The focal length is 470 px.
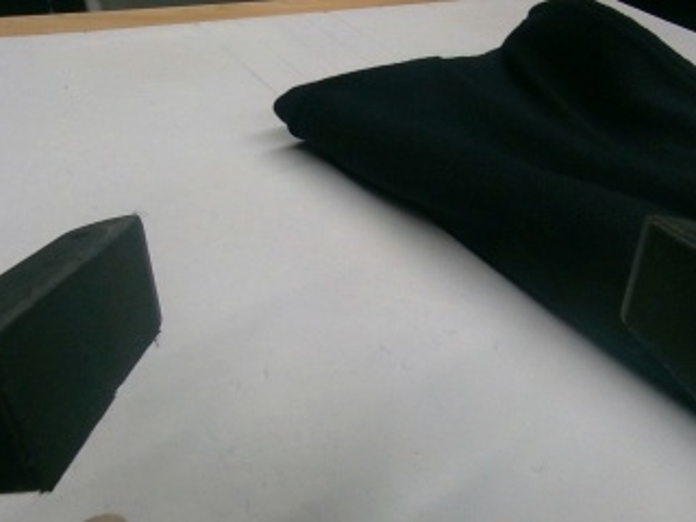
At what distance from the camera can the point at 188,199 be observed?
0.21 m

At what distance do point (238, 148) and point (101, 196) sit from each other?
0.07 metres

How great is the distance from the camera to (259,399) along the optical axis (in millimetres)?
146

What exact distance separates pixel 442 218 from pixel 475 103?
0.336ft

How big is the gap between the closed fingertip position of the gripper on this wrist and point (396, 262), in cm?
8.8

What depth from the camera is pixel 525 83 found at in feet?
1.01

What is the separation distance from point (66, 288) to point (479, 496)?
115 mm

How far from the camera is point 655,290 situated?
0.08 metres

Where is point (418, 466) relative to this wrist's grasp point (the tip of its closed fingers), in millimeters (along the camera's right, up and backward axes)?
(11, -63, -26)

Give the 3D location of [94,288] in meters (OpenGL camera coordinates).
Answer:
(-0.038, -0.004, -0.071)

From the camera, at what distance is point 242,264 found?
0.609 feet

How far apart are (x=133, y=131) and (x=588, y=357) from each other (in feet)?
0.79

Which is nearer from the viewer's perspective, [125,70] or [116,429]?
[116,429]

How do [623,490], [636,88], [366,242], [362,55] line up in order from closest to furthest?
[623,490], [366,242], [636,88], [362,55]

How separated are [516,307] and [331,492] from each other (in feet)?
0.33

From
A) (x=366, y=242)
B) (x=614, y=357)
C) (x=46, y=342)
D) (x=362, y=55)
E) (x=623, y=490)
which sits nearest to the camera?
(x=46, y=342)

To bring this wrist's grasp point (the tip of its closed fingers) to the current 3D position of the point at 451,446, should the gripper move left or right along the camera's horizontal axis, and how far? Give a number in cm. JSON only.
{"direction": "right", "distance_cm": 2.1}

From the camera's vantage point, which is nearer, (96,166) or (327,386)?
(327,386)

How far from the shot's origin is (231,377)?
15.1 cm

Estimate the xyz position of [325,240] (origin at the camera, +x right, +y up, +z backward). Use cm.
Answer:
(-0.9, 0.9, -20.0)

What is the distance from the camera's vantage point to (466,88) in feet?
0.93

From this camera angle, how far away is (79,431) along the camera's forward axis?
6.7 centimetres

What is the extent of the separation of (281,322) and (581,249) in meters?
0.12

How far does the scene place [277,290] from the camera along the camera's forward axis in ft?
0.58

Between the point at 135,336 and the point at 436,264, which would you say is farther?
the point at 436,264

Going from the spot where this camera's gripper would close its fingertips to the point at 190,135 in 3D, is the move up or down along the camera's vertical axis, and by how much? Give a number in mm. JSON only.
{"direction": "up", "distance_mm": 62}

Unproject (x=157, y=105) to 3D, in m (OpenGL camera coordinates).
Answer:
(-0.109, 0.089, -0.275)
